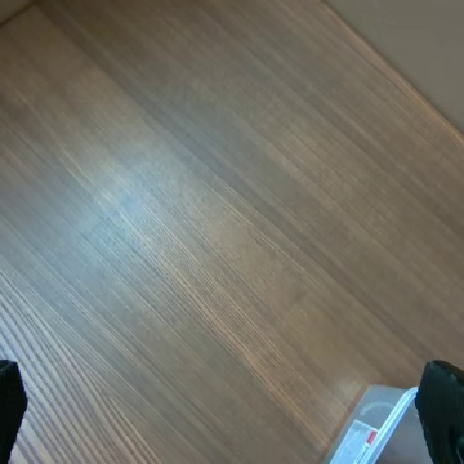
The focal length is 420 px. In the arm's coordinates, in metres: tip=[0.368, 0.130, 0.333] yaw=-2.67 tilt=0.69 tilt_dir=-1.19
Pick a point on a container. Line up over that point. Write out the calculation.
Container: pixel (380, 437)
Spot straight below the gripper: (195, 341)
Offset right in the picture ~ 0.152 m
Offset up in the picture ~ -0.073 m
Picture right, in the arm's axes = (cos(yaw), sin(yaw)) = (cos(-2.67), sin(-2.67)) = (-0.891, -0.454)
Picture up, in the arm's axes = (-sin(yaw), cos(yaw)) = (0.454, -0.891)
Move = offset right * picture right + offset up * picture up = 0.152 * (-0.891, -0.454) + (-0.073) * (0.454, -0.891) = (-0.169, -0.004) m
Goal = tip + move = (0.368, 0.130) + (-0.169, -0.004) = (0.199, 0.126) m
Length of the move = sqrt((-0.169)**2 + (-0.004)**2) = 0.169 m
Lined up before the move (within 0.02 m)? 0.169 >= 0.02, so no
